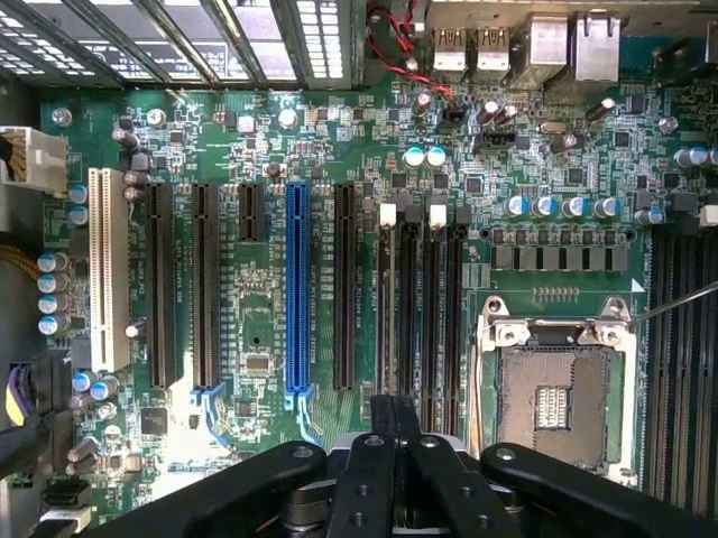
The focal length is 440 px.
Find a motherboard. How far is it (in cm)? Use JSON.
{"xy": [303, 254], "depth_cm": 19.2}
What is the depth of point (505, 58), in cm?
17.9
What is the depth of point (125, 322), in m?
0.193
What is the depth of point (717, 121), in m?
0.197
